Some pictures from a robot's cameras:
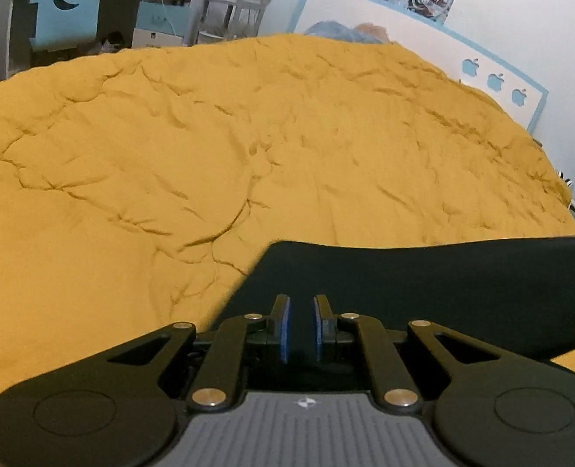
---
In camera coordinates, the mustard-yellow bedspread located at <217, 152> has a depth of 482 mm.
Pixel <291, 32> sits 1768 mm from the camera.
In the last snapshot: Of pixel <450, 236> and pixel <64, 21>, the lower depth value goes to pixel <450, 236>.
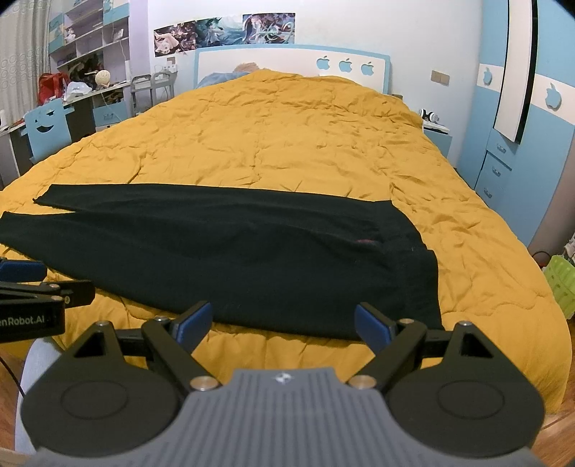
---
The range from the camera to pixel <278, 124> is 1081 mm.
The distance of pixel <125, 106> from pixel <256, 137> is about 1681 mm.
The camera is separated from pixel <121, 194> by 555 mm.
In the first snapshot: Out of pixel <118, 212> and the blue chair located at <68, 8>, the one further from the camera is the blue chair located at <68, 8>.
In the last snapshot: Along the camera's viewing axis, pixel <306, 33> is 1668 mm out.
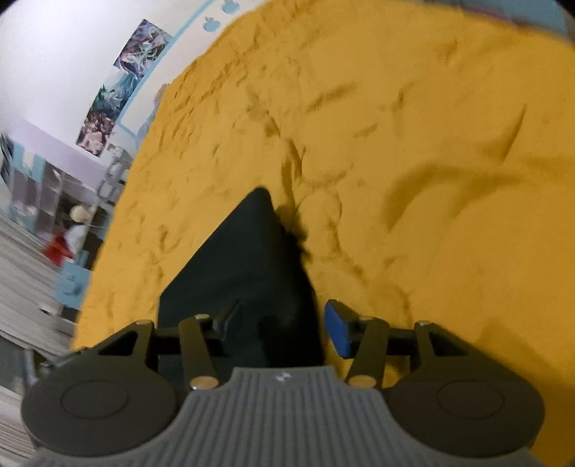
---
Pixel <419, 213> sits 146 mm from the camera.
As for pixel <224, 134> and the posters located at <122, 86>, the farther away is the posters located at <122, 86>.
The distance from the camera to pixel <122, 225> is 1051 mm.
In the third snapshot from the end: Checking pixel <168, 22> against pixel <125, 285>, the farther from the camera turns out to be pixel <168, 22>.
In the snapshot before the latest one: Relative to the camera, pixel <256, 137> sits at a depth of 931 mm.
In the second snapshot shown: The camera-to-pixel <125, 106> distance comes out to 1771 mm.
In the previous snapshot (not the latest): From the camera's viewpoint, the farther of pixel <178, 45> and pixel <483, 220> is pixel <178, 45>.
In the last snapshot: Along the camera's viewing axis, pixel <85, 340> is 777 mm out.
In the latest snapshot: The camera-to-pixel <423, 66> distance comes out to 195 mm.
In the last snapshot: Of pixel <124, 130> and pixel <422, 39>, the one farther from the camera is pixel <124, 130>.
